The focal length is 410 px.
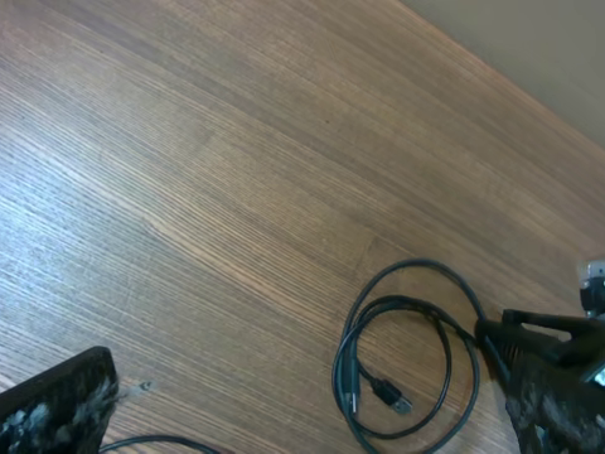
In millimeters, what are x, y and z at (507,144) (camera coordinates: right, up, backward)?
(228, 92, -446)

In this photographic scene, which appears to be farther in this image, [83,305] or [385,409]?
[385,409]

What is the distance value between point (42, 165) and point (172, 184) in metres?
0.089

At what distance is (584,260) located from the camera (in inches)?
16.67

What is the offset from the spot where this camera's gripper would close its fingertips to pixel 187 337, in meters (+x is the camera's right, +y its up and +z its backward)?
(-0.083, -0.043, -0.193)

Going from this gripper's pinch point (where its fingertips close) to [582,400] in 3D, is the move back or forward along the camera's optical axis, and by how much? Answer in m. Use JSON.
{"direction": "back", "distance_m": 0.026}

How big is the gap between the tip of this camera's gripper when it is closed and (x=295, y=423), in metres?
0.222

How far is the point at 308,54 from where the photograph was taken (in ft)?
1.326

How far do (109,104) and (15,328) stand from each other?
0.177 m

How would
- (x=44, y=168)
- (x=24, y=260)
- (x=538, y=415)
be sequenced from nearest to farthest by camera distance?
1. (x=538, y=415)
2. (x=24, y=260)
3. (x=44, y=168)

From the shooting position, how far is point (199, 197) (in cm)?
32.4

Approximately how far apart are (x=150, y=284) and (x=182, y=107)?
0.150m

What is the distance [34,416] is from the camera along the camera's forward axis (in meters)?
0.070

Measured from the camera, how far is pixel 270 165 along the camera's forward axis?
352 mm

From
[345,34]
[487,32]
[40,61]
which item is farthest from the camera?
[487,32]

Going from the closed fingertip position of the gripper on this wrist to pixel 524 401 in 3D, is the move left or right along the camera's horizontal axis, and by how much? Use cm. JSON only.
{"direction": "right", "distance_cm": 4.6}

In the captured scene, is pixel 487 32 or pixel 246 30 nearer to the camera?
pixel 246 30

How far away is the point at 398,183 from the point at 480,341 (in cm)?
15.8

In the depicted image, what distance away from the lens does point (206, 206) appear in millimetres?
324

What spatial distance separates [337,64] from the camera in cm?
41.1

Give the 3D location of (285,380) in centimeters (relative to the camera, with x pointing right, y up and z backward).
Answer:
(-1.2, -11.1, -29.8)

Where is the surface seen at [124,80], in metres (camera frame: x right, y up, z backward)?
(-0.146, 0.120, -0.338)

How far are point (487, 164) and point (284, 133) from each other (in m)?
0.222

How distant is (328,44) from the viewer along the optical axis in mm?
416

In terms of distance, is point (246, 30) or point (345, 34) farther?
point (345, 34)

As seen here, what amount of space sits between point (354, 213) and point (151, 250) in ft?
0.554

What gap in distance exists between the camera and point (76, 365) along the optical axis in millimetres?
82
